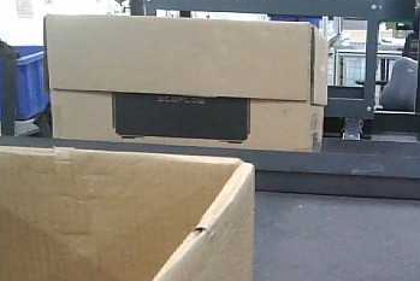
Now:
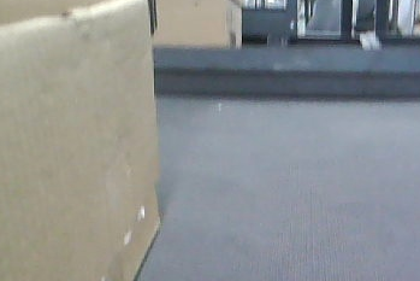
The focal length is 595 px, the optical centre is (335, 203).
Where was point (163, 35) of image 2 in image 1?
[255, 140]
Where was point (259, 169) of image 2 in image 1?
out of view
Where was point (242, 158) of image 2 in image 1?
[320, 271]
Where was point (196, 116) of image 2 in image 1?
[280, 218]
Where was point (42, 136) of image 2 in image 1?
out of view
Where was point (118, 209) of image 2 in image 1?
out of view
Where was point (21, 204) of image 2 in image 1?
out of view
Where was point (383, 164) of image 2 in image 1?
out of view
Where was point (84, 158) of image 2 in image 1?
out of view
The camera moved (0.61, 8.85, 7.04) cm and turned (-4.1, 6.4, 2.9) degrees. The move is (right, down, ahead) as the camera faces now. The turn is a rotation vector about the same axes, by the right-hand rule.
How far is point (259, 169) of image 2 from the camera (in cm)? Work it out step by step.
Same point in image 1: out of view, so can't triangulate
Depth by eye ≈ 67.4 cm
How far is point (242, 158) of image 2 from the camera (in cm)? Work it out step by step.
Same point in image 1: (320, 271)
Lens distortion: small
Without the rotation = (320, 271) rotated by (4.1, -6.4, -2.9) degrees = (256, 231)
Disparity in y = 231 - 158 = 73 px
Pixels from centre = 231 - 203 = 28 px
Depth = (focal length × move down - pixels from centre × move ahead) / disparity = (595 × 8.85 - 28 × 7.04) / 73 = (5265.75 - 197.12) / 73 = 5068.63 / 73 = 69.4 cm
